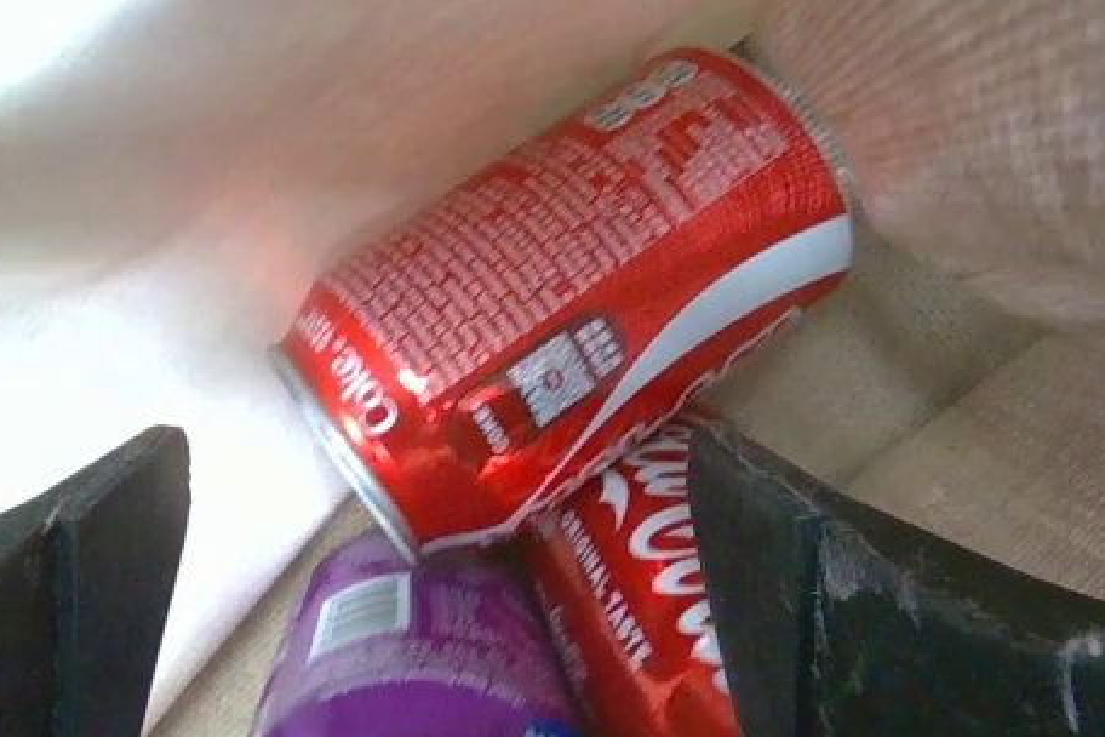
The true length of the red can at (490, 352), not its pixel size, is 107 mm.
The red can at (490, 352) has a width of 58 mm.
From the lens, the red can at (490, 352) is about 164 mm away.
